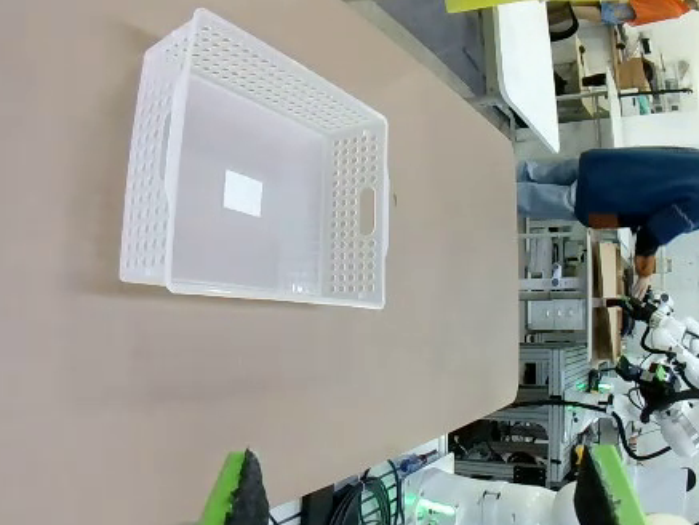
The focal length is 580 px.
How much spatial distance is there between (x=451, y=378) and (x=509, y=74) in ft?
2.668

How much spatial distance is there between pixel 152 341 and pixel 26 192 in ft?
0.516

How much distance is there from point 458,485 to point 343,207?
712 mm

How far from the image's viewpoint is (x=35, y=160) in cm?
36.7

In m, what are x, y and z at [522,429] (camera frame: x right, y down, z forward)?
(0.893, 0.869, 2.836)

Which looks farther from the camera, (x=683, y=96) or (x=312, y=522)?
(x=683, y=96)

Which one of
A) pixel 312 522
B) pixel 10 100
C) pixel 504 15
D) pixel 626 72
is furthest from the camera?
pixel 626 72

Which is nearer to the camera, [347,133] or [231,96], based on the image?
[231,96]

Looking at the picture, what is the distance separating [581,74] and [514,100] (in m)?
2.932

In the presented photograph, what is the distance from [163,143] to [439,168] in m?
0.585

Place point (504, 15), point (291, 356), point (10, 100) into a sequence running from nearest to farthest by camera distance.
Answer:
point (10, 100) < point (291, 356) < point (504, 15)

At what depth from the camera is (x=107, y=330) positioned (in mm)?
413

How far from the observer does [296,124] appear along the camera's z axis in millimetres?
616

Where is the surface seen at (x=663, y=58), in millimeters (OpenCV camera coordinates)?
(2498, -1715, 4041)

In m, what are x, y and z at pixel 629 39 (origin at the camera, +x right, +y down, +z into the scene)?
(2.194, -1.840, 4.049)

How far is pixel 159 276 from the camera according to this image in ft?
1.256

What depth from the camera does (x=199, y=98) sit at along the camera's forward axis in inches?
19.60

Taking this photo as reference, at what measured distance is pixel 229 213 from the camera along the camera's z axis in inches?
20.84

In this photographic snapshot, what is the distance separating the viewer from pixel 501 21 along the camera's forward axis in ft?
4.368

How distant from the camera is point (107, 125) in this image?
418 mm

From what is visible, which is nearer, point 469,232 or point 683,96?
point 469,232

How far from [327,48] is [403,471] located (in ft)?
2.579

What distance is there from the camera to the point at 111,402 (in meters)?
0.408
